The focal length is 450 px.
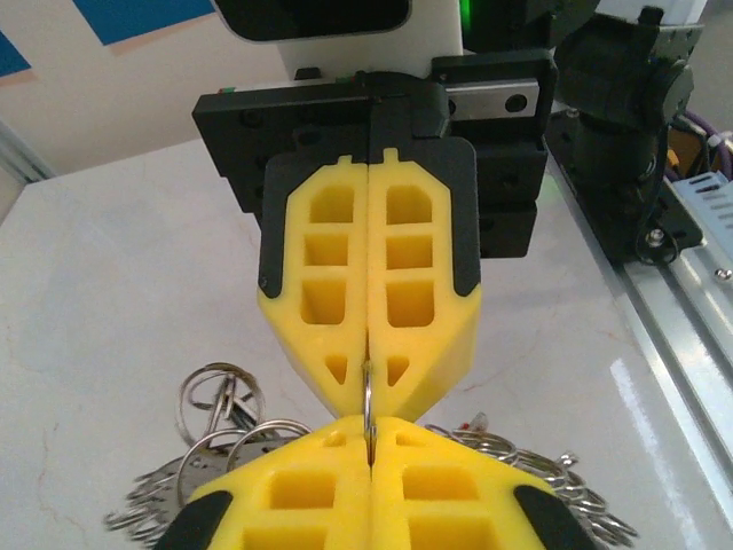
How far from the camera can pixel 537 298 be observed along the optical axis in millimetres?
351

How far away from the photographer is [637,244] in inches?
13.52

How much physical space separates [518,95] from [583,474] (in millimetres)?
243

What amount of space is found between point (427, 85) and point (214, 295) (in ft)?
1.207

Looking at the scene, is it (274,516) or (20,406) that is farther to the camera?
(20,406)

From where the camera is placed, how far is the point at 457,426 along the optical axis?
307 millimetres

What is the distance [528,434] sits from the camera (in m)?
0.293

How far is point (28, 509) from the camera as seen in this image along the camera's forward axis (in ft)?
1.142

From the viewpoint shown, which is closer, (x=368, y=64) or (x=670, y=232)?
(x=368, y=64)

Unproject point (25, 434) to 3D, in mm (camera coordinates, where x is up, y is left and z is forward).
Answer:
(-141, 300, 392)

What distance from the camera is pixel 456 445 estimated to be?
77mm

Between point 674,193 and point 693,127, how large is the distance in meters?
0.074

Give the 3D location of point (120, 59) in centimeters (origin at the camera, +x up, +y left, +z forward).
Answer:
(29.2, 33.4, 60.5)

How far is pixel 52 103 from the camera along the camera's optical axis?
645 mm

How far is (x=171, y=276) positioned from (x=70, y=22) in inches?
14.97

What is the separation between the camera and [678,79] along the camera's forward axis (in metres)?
0.286

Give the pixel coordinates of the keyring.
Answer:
(367,395)

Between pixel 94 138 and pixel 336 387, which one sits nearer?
pixel 336 387
